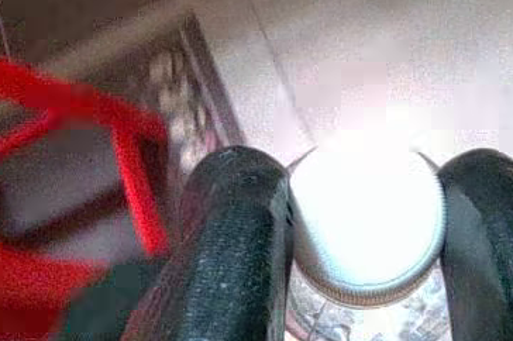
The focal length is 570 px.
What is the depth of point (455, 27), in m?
0.814
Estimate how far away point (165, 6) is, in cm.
89.6
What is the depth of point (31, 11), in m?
0.946
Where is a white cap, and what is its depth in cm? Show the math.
Position in the image: (367, 202)
Endpoints: (364, 145), (374, 304)
Size in pixels = sqrt((374 - 364)^2 + (304 - 145)^2) = 159 px
Real size: about 2.7 cm
Distance from the camera = focal length * real size / size in pixels = 570 * 2.7 / 159 = 9.7 cm
